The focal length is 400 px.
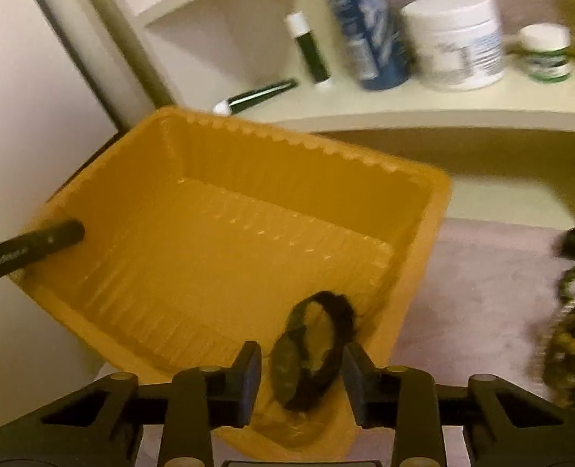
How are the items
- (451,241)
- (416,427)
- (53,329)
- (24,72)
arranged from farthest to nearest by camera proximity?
(53,329)
(24,72)
(451,241)
(416,427)

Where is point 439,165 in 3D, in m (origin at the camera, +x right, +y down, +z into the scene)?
(0.153, -0.070, 0.387)

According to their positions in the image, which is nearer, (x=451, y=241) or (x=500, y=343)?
(x=500, y=343)

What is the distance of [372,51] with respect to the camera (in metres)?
0.29

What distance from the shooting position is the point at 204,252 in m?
0.36

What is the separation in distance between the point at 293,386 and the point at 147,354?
123 millimetres

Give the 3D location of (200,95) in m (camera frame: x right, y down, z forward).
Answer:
(-0.090, -0.143, 0.396)

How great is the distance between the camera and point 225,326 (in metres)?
0.31

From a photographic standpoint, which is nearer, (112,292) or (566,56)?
(566,56)

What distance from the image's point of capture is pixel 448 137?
380 mm

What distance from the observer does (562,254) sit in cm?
25.0

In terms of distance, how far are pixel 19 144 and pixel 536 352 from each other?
0.60 metres

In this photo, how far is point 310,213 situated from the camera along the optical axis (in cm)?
36.0

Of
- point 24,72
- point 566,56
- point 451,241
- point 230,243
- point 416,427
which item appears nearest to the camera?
point 416,427

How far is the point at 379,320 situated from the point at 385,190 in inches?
4.73

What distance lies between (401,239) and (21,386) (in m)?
0.54

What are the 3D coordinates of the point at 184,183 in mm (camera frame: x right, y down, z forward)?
(-107, -53, 412)

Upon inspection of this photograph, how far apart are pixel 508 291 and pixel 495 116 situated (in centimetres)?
12.1

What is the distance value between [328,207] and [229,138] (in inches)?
4.32

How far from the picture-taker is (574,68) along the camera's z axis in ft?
0.75

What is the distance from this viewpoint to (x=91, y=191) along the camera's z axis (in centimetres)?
33.1

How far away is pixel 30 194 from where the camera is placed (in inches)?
18.47

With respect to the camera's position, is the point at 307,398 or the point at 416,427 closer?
the point at 416,427
